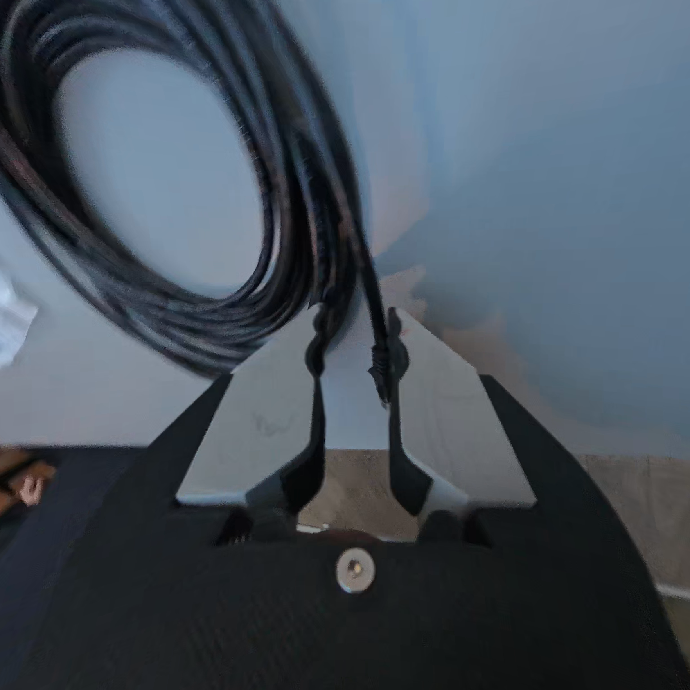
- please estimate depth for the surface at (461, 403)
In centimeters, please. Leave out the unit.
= 8.3
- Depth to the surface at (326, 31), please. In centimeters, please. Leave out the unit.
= 10.9
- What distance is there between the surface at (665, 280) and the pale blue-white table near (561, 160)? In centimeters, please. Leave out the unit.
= 5.9
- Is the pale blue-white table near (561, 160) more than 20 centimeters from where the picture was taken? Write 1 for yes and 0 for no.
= 0
